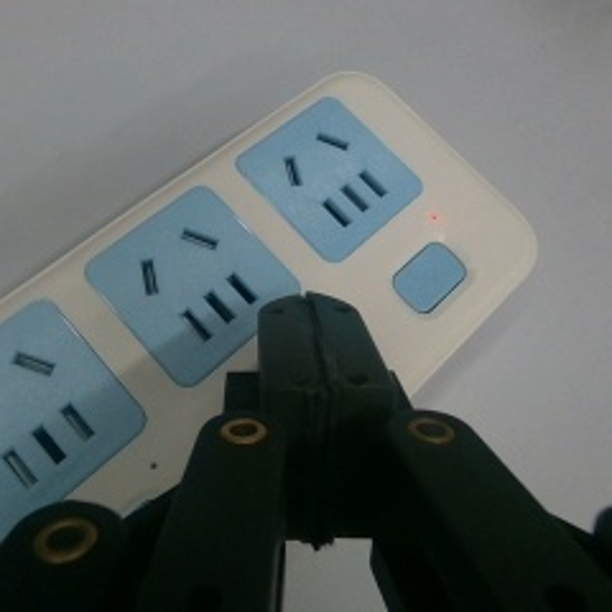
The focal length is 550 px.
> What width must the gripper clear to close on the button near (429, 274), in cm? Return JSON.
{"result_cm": 1.1}
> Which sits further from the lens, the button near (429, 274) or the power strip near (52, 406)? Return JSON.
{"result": "button"}
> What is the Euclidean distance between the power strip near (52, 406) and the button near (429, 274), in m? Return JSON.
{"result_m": 0.085}
